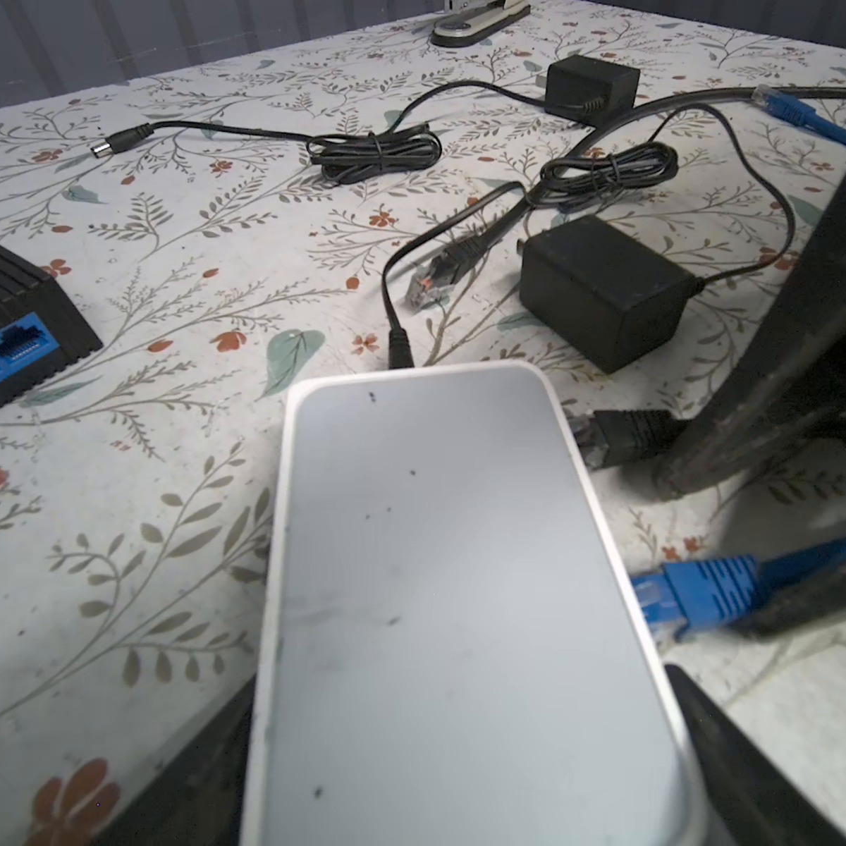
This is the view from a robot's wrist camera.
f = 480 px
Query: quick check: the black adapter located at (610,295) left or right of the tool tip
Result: right
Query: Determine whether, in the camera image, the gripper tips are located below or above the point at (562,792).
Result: above
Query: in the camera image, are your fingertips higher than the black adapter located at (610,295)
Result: no
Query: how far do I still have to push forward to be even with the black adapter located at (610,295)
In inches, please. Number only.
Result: 3.5
